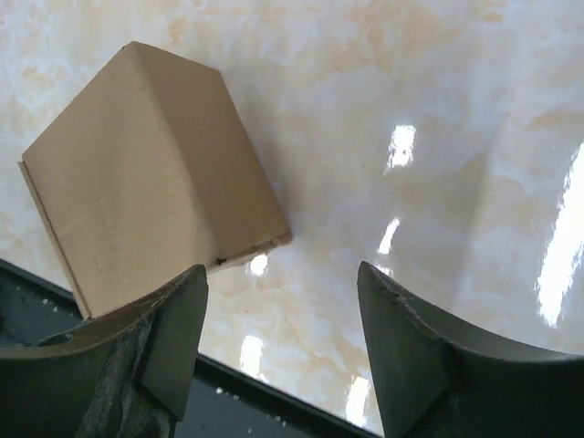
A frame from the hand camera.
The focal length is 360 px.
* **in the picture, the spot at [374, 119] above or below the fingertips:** Above
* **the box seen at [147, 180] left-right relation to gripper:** Left
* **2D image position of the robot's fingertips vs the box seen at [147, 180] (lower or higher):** Lower
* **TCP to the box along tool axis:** 3.7 cm
